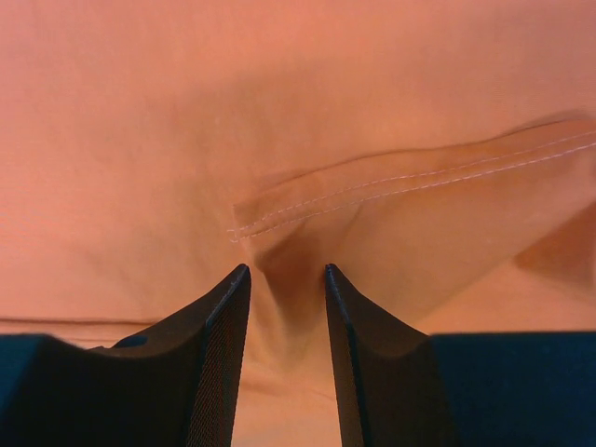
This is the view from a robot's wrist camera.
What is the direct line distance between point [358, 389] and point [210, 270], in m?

0.129 meters

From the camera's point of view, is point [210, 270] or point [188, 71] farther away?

point [210, 270]

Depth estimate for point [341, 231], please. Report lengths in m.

0.160 meters

